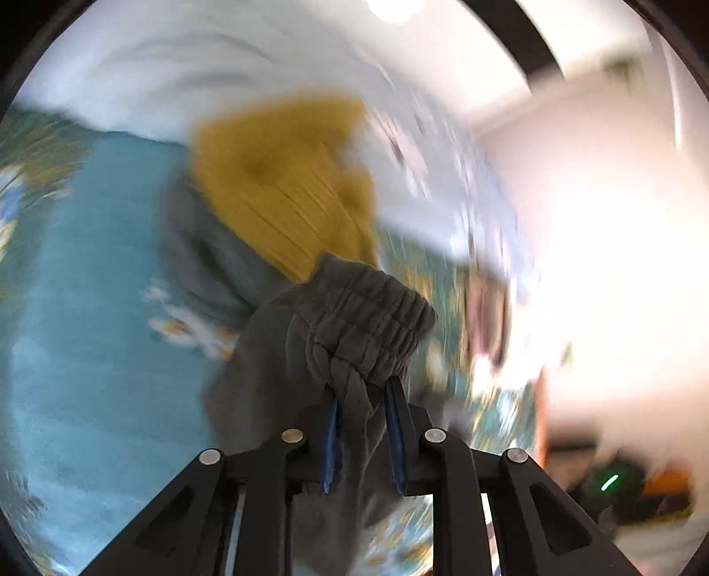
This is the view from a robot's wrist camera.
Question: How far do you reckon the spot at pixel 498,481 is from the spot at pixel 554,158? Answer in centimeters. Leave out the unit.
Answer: 116

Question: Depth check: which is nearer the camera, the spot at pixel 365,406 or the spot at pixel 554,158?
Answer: spot at pixel 365,406

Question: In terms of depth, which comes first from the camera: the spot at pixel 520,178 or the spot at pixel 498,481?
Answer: spot at pixel 498,481

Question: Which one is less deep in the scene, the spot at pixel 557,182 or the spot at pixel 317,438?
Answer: spot at pixel 317,438

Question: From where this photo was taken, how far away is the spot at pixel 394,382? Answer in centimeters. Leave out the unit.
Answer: 10

